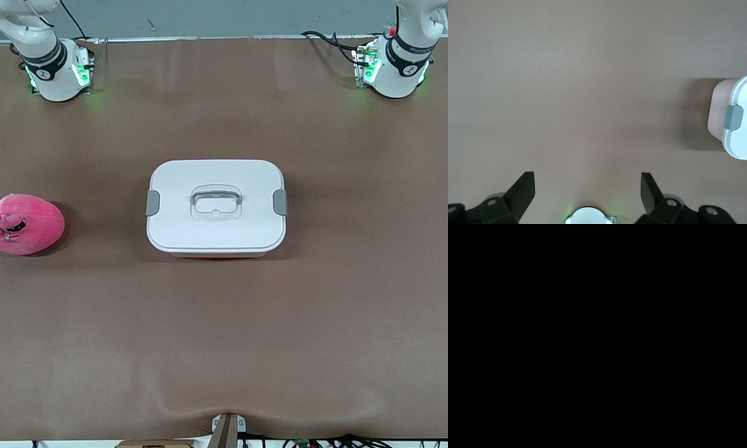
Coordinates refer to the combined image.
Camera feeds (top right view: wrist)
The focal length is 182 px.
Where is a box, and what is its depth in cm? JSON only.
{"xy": [733, 116], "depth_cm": 46.4}
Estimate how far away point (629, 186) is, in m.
0.69
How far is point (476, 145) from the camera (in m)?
0.68
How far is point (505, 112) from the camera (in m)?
0.65
